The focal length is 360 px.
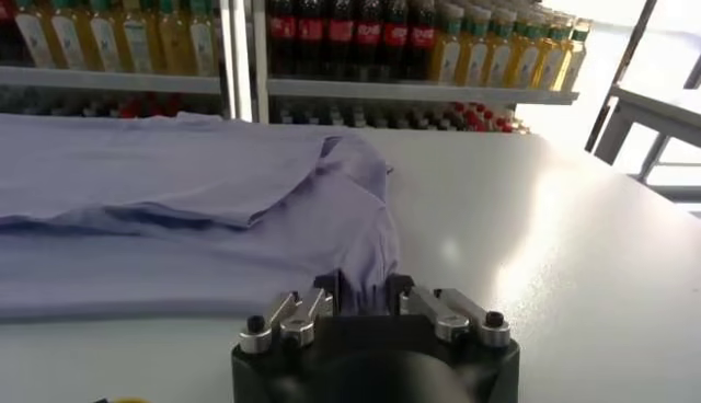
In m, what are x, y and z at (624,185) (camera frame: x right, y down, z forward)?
(0.304, -0.023, 0.406)

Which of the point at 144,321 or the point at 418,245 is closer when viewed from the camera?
the point at 144,321

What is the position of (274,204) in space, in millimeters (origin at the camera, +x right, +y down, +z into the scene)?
(-65, -1, 292)

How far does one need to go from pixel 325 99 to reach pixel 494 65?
0.511 m

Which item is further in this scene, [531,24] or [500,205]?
[531,24]

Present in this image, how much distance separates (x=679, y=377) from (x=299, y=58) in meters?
0.907

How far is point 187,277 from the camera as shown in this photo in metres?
0.247

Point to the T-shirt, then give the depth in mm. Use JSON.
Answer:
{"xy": [163, 220], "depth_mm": 274}

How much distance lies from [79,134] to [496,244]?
419 mm

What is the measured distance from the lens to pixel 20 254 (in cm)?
23.0

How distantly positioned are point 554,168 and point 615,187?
0.211ft

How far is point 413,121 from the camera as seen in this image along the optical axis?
1.153m

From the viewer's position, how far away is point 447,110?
1221 millimetres

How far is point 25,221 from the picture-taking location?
0.829ft

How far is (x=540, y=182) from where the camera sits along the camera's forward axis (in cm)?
39.0

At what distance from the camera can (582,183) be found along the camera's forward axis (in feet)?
1.310

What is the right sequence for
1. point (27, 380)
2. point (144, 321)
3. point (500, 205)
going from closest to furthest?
1. point (27, 380)
2. point (144, 321)
3. point (500, 205)

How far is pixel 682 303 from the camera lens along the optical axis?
0.258 metres
